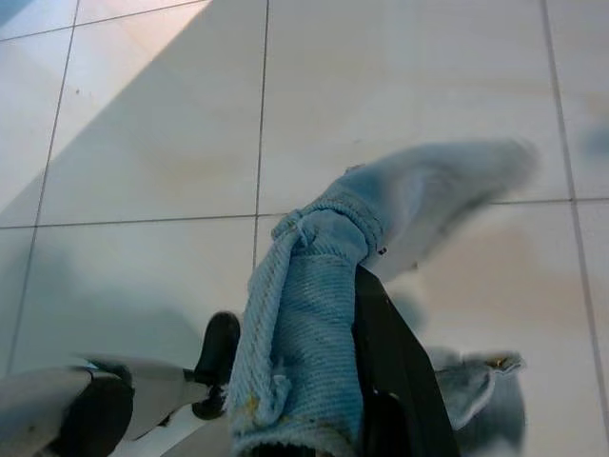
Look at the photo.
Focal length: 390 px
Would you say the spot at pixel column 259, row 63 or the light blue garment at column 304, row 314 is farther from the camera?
spot at pixel column 259, row 63
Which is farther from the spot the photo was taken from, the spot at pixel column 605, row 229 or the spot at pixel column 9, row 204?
spot at pixel column 9, row 204
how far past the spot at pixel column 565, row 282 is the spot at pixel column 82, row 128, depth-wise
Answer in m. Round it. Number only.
0.34
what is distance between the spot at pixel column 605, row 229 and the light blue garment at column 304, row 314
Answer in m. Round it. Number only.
0.72
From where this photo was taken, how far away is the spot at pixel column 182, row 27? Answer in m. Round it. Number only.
0.92
